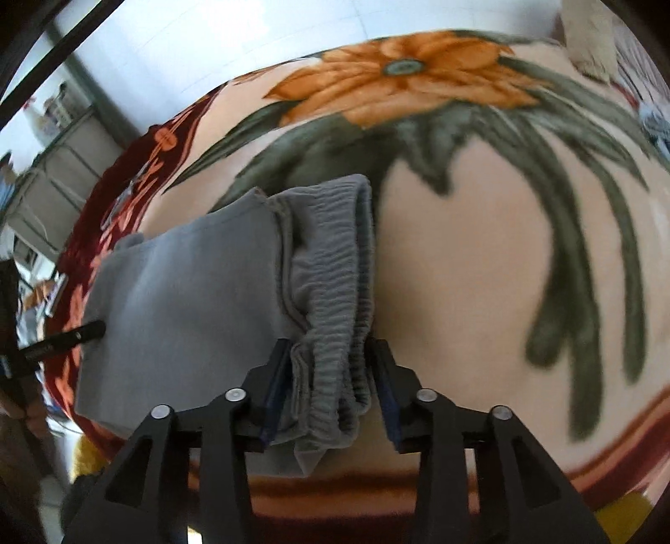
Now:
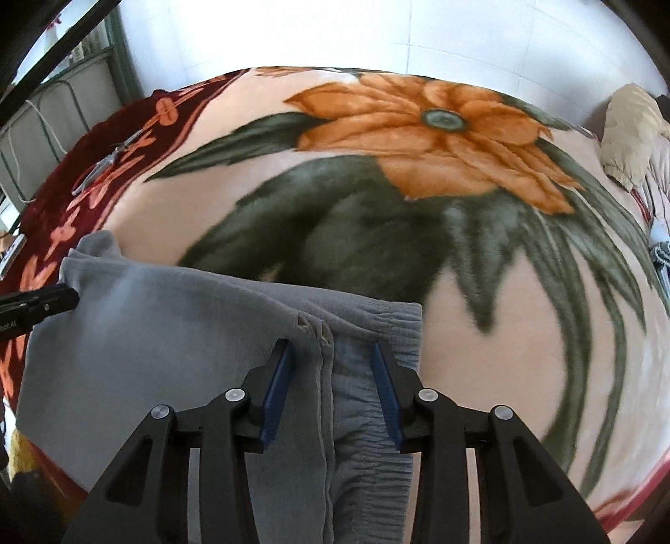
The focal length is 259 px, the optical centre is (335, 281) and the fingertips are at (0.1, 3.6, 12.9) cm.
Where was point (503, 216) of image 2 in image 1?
[455, 117]
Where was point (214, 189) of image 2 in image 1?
[218, 175]
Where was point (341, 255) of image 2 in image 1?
[315, 178]
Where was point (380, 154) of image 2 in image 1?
[346, 108]
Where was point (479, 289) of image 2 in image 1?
[432, 167]
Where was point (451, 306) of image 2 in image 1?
[406, 183]
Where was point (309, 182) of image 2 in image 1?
[288, 144]
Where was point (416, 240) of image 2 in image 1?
[372, 151]
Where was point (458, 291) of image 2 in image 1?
[412, 171]
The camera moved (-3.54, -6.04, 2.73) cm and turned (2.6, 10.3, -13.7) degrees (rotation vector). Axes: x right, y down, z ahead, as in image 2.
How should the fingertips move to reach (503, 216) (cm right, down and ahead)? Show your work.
Match in image 1: (455, 117)
Lens distortion: too large to triangulate
Estimated depth ≈ 17.9 cm
Right of the camera ≈ 14.1 cm
Down from the camera ≈ -5.4 cm
Offset = (right, down, depth) − fingertips = (14.1, -5.4, 17.9) − (0.1, 3.6, 12.9) = (14.0, -9.0, 5.0) cm
Between the fingers? no
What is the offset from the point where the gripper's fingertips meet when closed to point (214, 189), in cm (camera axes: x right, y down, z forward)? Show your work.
Match in image 1: (218, 175)
Lens distortion: too large to triangulate
Estimated depth ≈ 21.9 cm
Right of the camera ≈ -11.6 cm
Down from the camera ≈ -8.9 cm
Offset = (right, down, depth) − fingertips = (-11.6, -8.9, 21.9) − (0.1, 3.6, 12.9) = (-11.7, -12.5, 9.0) cm
Between the fingers? no
